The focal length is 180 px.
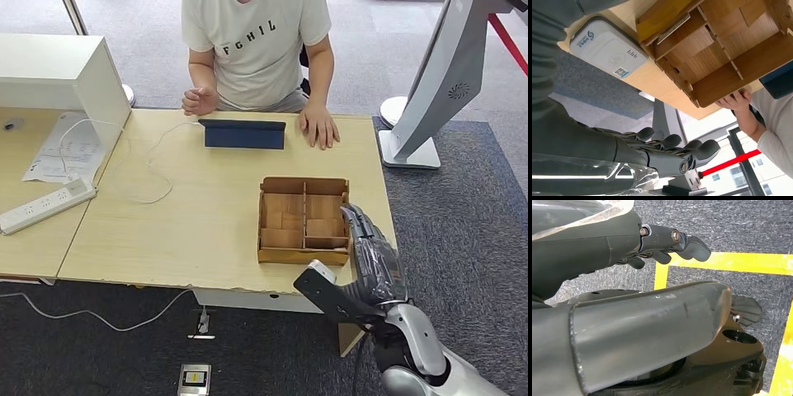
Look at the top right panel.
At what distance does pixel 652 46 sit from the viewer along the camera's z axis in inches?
11.30

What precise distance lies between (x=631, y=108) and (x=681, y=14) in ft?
5.690

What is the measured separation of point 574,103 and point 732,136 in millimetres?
2885

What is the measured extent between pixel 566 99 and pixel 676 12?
1.560m

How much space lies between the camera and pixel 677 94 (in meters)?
0.526

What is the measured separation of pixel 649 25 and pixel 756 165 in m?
3.556

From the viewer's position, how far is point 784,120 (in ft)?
2.435

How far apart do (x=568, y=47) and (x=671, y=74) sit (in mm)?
176

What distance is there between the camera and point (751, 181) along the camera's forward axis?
2910 millimetres

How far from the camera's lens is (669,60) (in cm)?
31.8

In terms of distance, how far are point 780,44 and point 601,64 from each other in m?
0.307

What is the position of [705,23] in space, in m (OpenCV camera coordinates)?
(0.059, -0.102, 0.237)

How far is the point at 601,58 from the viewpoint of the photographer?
309mm

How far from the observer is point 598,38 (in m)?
0.276

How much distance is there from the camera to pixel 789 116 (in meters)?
0.728

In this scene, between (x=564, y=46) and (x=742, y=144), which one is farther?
(x=742, y=144)

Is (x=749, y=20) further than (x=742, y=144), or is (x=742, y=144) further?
(x=742, y=144)

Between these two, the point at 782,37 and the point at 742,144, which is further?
the point at 742,144

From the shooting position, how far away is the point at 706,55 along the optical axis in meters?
0.315

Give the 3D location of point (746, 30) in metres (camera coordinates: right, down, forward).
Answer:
(0.140, -0.113, 0.285)

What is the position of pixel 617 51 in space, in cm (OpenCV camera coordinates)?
(-7.5, -7.9, 30.5)
